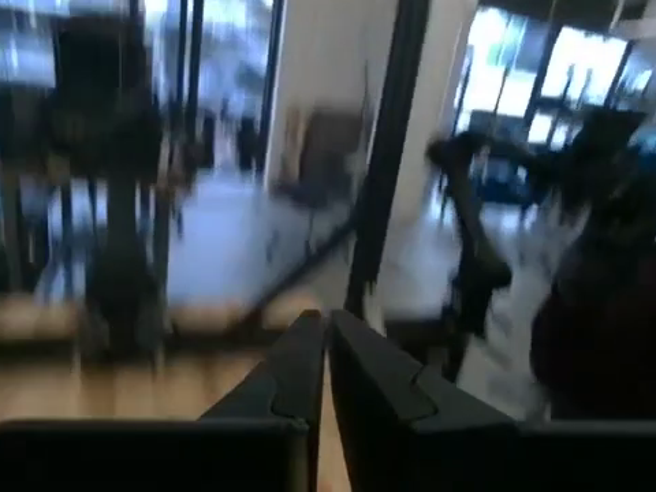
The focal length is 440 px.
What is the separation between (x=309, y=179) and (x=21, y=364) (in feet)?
10.258

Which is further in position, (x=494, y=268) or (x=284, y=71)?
(x=284, y=71)

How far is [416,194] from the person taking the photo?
4.477 m

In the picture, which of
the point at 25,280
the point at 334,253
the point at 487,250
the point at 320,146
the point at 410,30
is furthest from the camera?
the point at 320,146

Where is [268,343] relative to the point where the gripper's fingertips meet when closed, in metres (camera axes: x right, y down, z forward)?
(-0.096, 0.135, 0.589)

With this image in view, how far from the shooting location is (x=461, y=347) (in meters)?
0.833

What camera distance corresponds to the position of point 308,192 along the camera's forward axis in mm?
3550

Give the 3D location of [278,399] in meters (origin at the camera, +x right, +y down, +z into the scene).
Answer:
(-0.007, 0.022, 0.061)

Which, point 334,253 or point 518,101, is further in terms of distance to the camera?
point 518,101

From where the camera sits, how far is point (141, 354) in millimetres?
619

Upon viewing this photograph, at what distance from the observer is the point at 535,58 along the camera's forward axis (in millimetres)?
4270

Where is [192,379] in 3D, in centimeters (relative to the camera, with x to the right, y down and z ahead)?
(-19.0, 18.6, 60.1)

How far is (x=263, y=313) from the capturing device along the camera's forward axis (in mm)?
671

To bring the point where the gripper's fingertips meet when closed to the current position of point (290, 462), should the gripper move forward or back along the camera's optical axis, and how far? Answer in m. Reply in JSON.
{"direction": "back", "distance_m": 0.075}

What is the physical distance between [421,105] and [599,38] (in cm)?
167.9

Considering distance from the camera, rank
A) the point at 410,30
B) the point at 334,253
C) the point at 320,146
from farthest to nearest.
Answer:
1. the point at 320,146
2. the point at 334,253
3. the point at 410,30

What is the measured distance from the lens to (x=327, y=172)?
139.83 inches

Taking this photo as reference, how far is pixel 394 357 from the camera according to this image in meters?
0.078

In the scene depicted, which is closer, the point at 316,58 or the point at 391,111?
the point at 391,111

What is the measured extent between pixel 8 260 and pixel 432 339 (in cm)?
201.1

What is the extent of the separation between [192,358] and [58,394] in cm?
18.2

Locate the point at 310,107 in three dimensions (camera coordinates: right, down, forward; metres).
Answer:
(-0.151, -1.170, 3.744)

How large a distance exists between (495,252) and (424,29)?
1.268ft

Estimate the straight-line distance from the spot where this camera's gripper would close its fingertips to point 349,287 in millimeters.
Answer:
605

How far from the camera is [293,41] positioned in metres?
3.539

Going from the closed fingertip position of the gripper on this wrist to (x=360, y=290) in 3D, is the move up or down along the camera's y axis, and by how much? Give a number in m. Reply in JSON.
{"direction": "down", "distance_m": 0.051}

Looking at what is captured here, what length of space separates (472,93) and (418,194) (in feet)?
3.476
